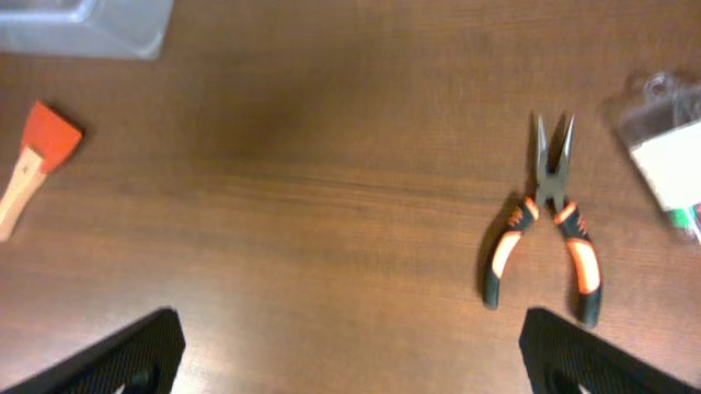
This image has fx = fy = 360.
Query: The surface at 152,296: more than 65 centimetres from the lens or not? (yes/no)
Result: no
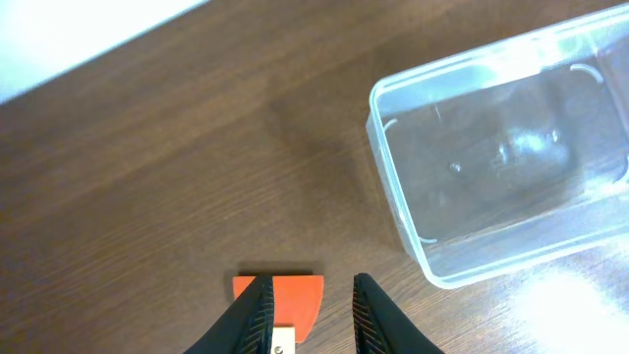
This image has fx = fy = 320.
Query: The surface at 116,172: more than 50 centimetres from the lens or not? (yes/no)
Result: no
